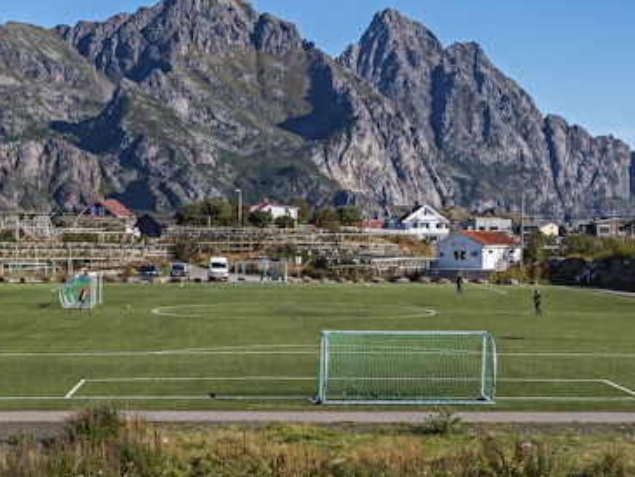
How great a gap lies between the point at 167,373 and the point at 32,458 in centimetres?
1144

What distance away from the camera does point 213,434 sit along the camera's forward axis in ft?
57.8

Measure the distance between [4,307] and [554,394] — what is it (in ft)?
106

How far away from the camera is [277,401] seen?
2201 cm

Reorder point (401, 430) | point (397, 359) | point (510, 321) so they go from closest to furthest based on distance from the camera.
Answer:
point (401, 430) → point (397, 359) → point (510, 321)

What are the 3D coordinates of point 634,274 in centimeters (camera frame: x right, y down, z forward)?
(2215, 249, 7060)

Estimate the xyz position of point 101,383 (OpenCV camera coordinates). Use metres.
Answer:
(-5.46, 3.65, 24.00)

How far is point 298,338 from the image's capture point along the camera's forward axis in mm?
34625

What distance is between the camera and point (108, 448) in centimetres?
1540

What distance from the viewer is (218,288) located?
207ft

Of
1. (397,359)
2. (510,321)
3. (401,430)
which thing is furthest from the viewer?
(510,321)

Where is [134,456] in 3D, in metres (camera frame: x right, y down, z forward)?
(-2.93, 3.46, 15.24)

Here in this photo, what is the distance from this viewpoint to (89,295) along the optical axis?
1915 inches

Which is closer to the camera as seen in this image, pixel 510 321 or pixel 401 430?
pixel 401 430

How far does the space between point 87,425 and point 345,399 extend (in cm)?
744

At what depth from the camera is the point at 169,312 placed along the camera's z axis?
4417 centimetres

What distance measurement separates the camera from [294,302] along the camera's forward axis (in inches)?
2023

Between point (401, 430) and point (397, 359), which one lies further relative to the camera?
point (397, 359)

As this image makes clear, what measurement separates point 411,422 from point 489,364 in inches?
320

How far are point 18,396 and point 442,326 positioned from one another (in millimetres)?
20790

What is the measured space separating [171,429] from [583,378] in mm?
12649

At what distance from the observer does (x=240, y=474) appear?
14.9 m
